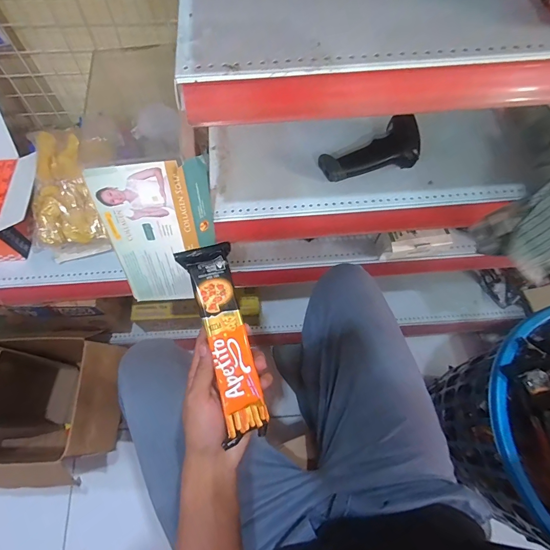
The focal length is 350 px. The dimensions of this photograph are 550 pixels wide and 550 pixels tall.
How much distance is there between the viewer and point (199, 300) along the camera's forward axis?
0.346 m

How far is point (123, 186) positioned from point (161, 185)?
5.1cm

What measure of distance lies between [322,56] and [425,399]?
0.477 m

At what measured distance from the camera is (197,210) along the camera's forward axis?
0.508 metres

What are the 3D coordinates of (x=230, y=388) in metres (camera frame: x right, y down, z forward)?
(-0.043, 0.108, 0.338)

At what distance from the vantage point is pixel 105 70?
76.1cm

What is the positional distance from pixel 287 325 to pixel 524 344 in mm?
551

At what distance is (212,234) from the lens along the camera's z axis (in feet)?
1.802

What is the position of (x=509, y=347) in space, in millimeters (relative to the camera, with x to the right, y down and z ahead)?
(372, 114, 587)

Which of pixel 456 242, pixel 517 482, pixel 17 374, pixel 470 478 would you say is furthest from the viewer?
pixel 17 374

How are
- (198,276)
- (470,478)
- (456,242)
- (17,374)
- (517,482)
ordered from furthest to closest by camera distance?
(17,374) → (456,242) → (470,478) → (517,482) → (198,276)

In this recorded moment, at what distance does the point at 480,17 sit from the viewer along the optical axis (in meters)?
0.359

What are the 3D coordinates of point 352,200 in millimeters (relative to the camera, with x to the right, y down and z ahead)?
(122, -121, 568)

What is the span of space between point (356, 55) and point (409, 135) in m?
0.242

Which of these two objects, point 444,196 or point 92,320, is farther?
point 92,320

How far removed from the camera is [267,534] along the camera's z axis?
440 mm

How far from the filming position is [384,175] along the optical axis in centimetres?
58.4

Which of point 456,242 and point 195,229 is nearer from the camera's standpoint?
point 195,229

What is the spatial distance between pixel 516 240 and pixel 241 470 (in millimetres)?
490

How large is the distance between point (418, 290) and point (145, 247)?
2.709 feet

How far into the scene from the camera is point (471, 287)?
1.092 m

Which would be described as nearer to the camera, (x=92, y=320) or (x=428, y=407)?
(x=428, y=407)

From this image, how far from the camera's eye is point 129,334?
0.974 metres
